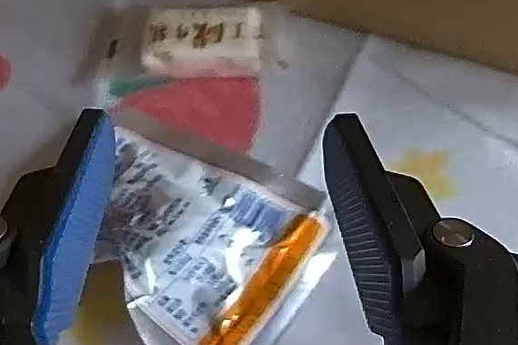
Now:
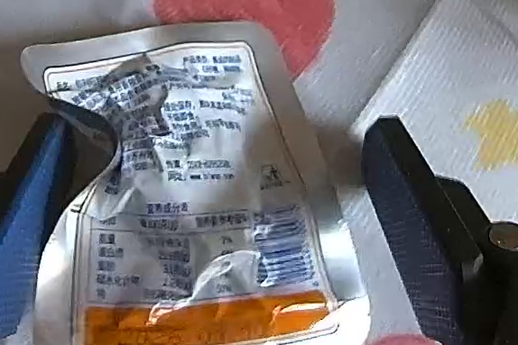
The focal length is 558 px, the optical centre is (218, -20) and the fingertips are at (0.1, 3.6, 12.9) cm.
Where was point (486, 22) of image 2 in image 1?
[397, 83]
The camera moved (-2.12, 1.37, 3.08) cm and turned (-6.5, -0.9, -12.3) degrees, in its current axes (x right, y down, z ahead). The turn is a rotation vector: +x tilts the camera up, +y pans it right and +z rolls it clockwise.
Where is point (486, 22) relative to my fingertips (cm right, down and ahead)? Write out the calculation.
Match in image 1: (397, 83)
Lens distortion: too large to triangulate
Depth ≈ 14.3 cm
Right of the camera ≈ 7.5 cm
Down from the camera ≈ 1.2 cm
Offset = (right, down, depth) − fingertips = (7.5, 1.2, 14.3) − (0.1, 3.6, 12.9) = (7.4, -2.4, 1.4) cm
Would closing now pinch that exact spot? no
